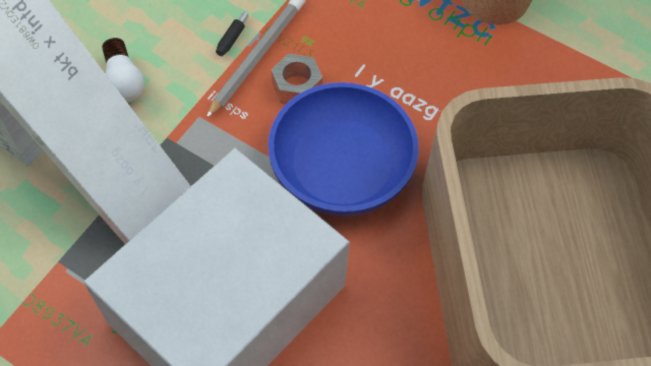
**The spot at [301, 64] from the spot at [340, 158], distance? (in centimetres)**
7.8 cm

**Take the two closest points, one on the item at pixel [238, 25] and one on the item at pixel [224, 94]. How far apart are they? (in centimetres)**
1.5 cm

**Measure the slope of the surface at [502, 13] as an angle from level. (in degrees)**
83°

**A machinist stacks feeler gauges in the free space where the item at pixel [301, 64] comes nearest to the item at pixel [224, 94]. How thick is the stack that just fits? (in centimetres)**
1.7 cm

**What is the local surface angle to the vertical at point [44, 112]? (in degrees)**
34°

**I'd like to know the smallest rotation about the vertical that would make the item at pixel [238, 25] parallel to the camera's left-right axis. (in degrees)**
64°

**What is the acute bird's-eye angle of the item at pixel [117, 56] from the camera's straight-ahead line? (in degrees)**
21°

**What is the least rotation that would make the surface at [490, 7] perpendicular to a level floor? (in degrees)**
6°

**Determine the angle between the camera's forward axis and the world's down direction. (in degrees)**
29°

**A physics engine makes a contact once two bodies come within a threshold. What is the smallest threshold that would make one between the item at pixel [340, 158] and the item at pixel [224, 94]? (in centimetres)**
4.8 cm

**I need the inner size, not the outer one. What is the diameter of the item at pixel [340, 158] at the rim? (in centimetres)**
9.2 cm

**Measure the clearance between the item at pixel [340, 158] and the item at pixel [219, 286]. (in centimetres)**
1.6 cm

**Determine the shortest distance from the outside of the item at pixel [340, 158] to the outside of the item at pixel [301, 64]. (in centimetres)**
0.6 cm

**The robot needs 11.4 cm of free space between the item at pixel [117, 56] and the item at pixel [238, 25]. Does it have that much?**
no

